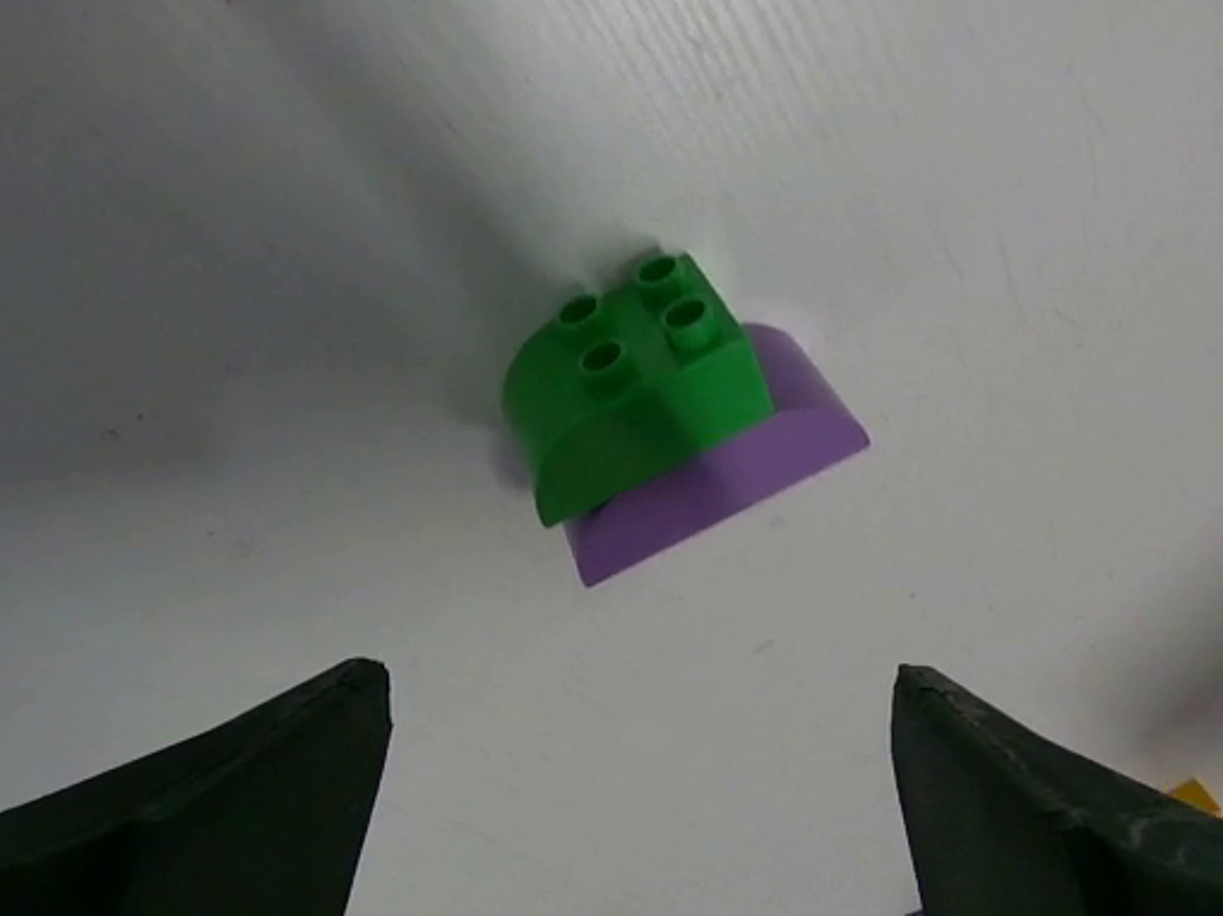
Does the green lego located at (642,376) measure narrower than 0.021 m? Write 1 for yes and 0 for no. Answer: 0
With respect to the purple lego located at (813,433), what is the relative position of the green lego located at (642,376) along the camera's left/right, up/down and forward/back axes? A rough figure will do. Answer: 0.03 m left, 0.01 m up, 0.02 m back
